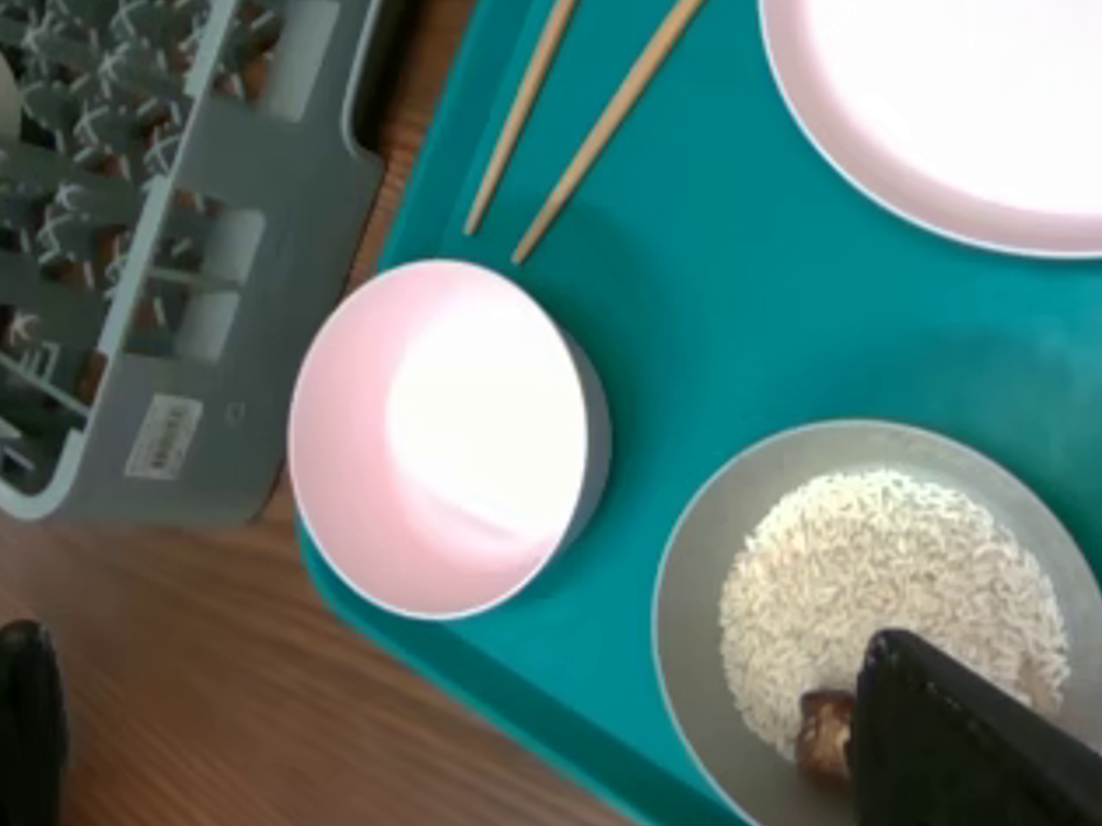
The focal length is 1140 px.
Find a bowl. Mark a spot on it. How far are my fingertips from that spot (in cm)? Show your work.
Where the fingertips would meet: pixel (448, 688), depth ≈ 9.5 cm
Bowl: pixel (449, 411), depth ≈ 42.7 cm
Forward = object depth - fingertip depth = 42.7 - 9.5 = 33.2 cm
Right of the fingertips ≈ 0.0 cm
Down from the fingertips ≈ 1.7 cm
Straight-line distance = √(forward² + right² + down²) = √(33.2² + 0.0² + 1.7²) = 33.2 cm
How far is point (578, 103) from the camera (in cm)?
42.8
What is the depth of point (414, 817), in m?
0.422
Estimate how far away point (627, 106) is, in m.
0.413
